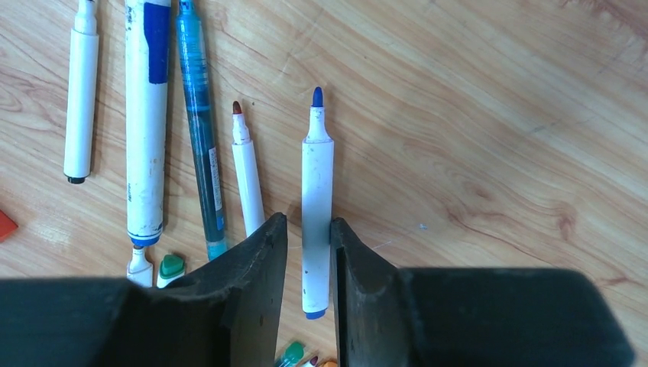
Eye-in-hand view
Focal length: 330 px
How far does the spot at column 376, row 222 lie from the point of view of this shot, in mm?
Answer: 149 millimeters
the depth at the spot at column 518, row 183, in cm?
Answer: 13.3 centimeters
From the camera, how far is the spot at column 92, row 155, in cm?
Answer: 15.7 centimeters
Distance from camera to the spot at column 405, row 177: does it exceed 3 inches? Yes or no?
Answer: yes
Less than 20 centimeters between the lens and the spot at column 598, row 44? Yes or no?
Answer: yes
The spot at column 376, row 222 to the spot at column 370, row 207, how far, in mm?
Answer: 8 millimeters
